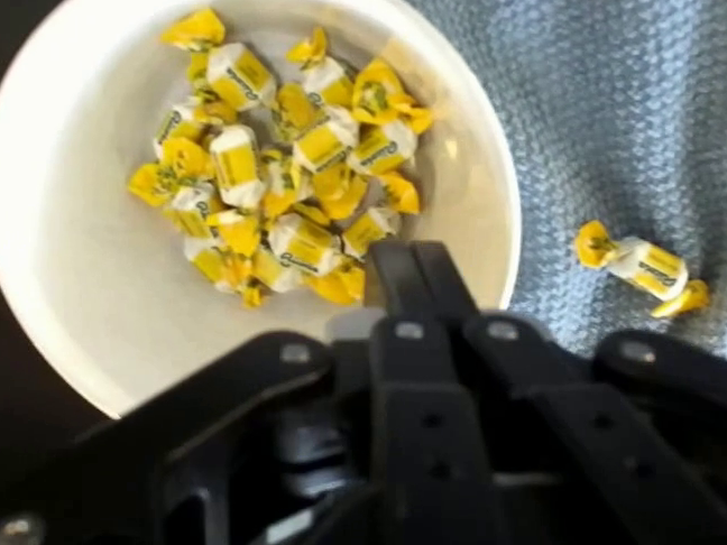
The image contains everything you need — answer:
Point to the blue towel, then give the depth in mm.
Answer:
(664, 100), 272 mm

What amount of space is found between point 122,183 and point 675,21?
19.2 cm

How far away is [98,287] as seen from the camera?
27.8 cm

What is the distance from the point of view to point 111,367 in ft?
0.89

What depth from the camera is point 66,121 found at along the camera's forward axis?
257 millimetres

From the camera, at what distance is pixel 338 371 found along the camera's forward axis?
0.13m

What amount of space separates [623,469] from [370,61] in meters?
0.20

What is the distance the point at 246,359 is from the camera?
11.9 centimetres

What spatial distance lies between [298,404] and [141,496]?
3.0cm

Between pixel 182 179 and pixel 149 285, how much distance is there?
1.70 inches

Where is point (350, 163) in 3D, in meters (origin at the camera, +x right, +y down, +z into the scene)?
(-0.005, -0.037, 0.278)

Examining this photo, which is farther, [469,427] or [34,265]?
[34,265]

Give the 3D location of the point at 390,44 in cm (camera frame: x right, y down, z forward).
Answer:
(0.8, -6.6, 23.6)

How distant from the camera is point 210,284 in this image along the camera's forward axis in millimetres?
307

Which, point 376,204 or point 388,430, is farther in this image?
point 376,204

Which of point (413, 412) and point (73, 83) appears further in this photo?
point (73, 83)

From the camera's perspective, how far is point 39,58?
224 mm

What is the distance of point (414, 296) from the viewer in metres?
0.14
